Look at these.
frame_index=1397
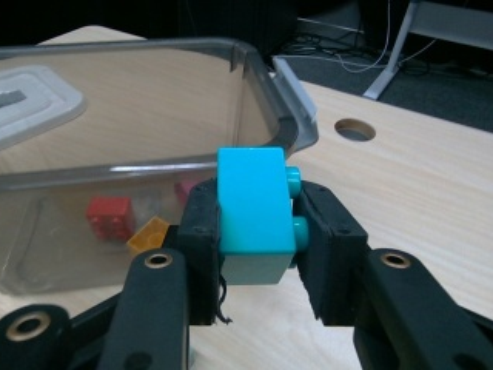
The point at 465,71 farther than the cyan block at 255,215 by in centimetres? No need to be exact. 196
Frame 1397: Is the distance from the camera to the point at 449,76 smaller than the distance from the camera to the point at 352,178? No.
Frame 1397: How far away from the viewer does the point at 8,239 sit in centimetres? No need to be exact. 18
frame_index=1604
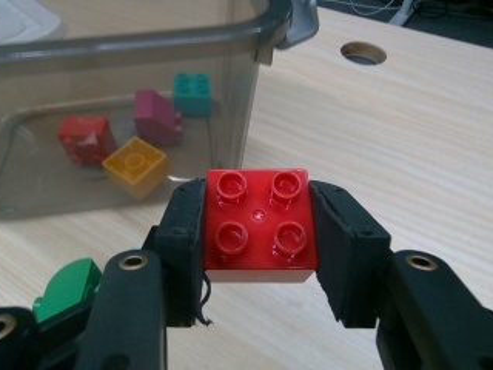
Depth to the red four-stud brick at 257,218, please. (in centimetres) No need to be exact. 10
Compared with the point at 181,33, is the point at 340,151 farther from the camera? Yes.
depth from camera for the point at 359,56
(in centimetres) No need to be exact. 40
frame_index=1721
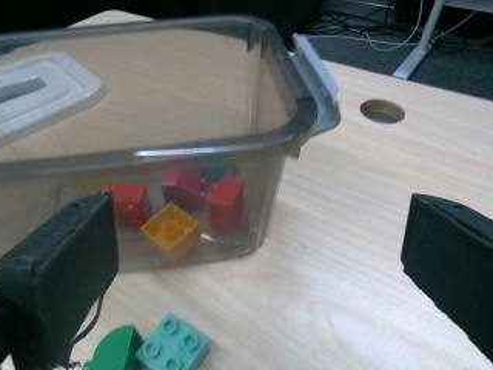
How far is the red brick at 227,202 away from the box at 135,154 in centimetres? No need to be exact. 7
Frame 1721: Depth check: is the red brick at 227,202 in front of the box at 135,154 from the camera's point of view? No.
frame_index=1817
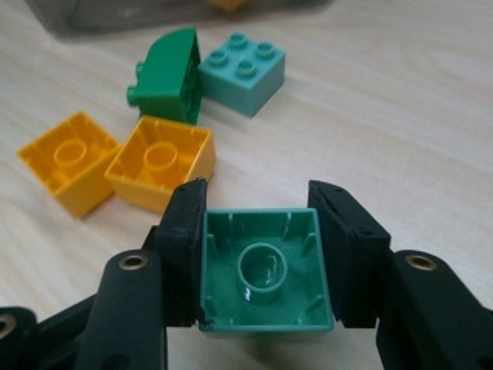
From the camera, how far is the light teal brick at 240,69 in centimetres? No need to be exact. 15
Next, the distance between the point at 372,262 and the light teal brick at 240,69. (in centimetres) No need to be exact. 11
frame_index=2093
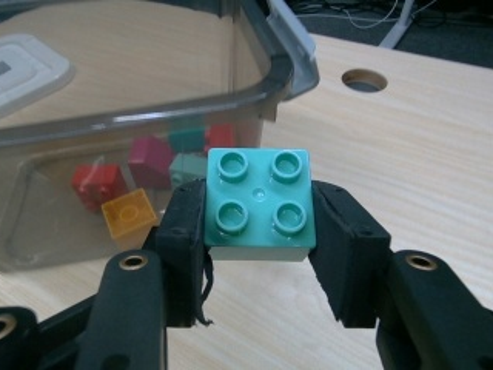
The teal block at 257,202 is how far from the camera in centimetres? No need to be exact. 10
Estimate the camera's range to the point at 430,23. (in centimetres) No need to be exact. 189
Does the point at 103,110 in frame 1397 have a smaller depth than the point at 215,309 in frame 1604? No.
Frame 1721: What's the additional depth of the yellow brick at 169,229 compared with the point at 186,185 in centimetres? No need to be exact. 3
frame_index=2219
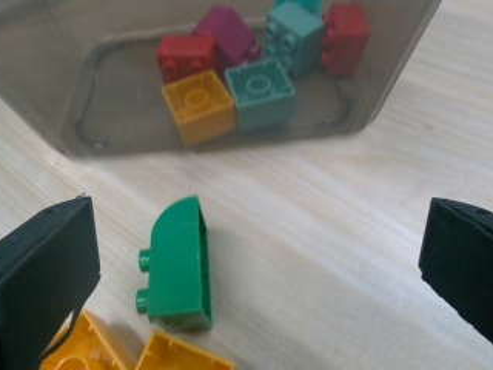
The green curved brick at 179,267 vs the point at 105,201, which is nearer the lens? green curved brick at 179,267
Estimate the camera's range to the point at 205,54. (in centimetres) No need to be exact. 13
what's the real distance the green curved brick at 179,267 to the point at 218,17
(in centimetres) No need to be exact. 9
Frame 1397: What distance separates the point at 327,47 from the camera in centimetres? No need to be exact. 218
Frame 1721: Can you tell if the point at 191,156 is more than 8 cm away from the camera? Yes.
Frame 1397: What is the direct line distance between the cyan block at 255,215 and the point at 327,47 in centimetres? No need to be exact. 234
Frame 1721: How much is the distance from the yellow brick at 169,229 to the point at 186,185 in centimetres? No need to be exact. 4
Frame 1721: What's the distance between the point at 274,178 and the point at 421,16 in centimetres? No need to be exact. 220
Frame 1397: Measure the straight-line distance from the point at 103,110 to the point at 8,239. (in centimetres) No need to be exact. 15
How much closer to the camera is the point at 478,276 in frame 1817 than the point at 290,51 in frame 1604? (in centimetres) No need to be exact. 25
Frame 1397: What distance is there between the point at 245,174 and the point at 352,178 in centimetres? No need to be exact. 28
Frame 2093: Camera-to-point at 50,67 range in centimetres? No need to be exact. 26
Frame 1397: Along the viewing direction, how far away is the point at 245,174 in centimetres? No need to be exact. 10
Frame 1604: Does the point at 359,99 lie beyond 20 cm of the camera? Yes.
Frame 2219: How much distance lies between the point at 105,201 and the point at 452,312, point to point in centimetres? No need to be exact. 17
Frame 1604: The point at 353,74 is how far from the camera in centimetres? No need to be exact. 35
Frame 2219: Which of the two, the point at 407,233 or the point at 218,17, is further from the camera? point at 407,233
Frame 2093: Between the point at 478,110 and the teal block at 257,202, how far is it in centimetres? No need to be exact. 35
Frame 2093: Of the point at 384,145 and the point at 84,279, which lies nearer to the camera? point at 84,279
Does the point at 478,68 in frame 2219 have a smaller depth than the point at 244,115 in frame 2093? No.
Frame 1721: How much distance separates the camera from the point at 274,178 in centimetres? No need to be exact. 19
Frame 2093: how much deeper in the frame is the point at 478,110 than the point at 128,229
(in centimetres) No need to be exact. 14
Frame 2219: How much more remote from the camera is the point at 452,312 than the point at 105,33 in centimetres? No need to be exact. 2
